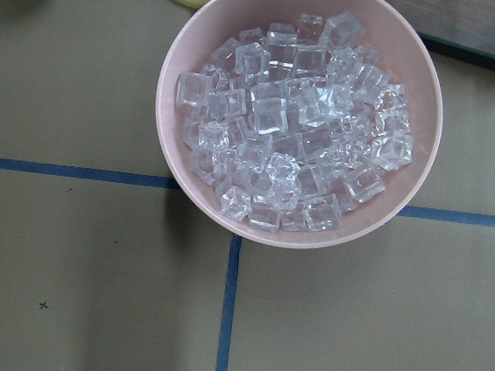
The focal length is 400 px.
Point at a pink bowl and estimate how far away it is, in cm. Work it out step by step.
Position in the image: (225, 16)
Edges: (157, 123), (441, 123)
Size in the image = 441 - 157 = 284 px
Physical size ≈ 20.4 cm
Depth = focal length * physical size / size in the image = 400 * 20.4 / 284 = 28.7 cm
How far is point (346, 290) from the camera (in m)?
0.36
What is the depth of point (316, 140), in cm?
31.6
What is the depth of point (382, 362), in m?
0.36
